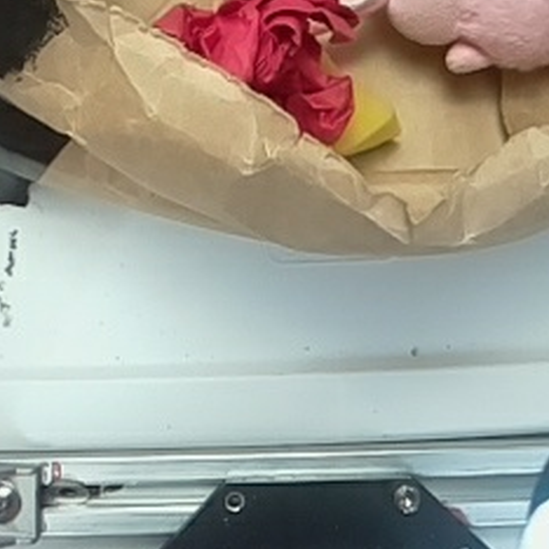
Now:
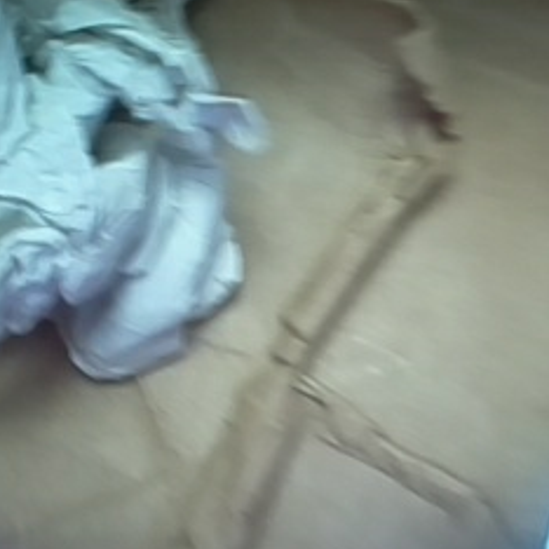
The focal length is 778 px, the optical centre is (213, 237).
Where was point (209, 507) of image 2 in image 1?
out of view
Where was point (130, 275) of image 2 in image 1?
out of view
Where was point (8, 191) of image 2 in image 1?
out of view
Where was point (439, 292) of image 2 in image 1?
out of view
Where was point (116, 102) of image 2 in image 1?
out of view
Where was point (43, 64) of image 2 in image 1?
out of view
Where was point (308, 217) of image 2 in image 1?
out of view
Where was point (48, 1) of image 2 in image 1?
out of view
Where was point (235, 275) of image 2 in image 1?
out of view
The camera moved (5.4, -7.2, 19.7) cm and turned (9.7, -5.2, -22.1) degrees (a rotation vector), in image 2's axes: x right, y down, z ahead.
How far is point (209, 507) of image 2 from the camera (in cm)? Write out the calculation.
Match in image 1: out of view, so can't triangulate
Depth ≈ 9.9 cm
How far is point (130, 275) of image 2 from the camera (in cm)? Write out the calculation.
Match in image 1: out of view, so can't triangulate
Depth ≈ 9.4 cm
